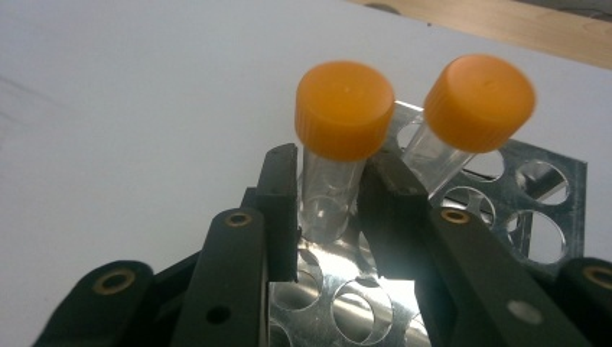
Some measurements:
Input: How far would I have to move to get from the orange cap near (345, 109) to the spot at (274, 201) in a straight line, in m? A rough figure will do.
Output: 0.03 m
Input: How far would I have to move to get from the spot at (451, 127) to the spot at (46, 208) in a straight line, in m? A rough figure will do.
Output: 0.23 m
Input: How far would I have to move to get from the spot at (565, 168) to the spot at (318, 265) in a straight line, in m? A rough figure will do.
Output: 0.10 m
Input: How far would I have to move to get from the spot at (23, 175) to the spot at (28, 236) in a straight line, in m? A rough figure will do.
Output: 0.04 m
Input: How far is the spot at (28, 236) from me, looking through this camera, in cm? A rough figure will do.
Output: 18 cm
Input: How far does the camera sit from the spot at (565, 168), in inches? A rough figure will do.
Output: 5 in
